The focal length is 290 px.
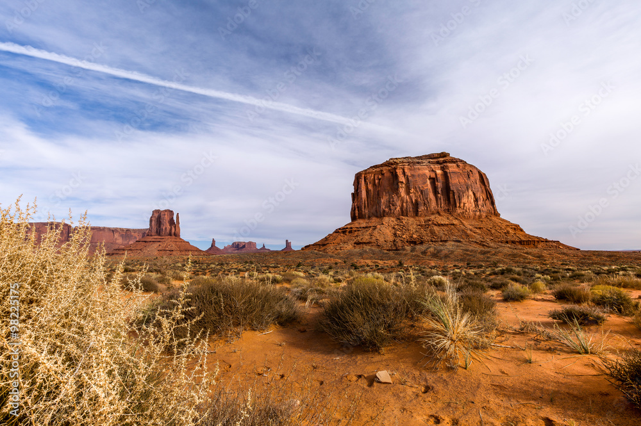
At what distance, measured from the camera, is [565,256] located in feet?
122

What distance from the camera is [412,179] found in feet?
211

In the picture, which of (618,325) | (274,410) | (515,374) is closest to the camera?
(274,410)

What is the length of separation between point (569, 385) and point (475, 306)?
85.9 inches

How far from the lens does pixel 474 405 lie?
3154mm

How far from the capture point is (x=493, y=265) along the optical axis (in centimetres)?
2509

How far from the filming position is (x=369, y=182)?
67.8m

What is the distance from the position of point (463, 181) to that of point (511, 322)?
63786mm

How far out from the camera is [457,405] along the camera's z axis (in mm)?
3191

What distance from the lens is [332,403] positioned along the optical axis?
330 cm

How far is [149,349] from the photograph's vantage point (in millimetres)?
2373

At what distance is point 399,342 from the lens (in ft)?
15.9

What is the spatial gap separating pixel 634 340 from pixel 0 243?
779 cm

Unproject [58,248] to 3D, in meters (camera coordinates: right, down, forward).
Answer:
(-2.37, 0.33, 2.65)

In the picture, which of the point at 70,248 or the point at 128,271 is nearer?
the point at 70,248

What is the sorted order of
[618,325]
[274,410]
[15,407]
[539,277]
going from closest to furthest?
[15,407] → [274,410] → [618,325] → [539,277]

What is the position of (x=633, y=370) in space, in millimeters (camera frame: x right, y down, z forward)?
(3198, 1610, 2982)

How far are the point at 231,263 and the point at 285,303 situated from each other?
79.5 feet

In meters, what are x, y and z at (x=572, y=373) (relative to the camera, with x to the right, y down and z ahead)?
(3.09, 1.96, 3.58)

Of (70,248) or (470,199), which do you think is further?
(470,199)

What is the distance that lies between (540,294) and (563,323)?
503 centimetres

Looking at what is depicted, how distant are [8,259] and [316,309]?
607 centimetres

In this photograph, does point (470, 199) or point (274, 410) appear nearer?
point (274, 410)
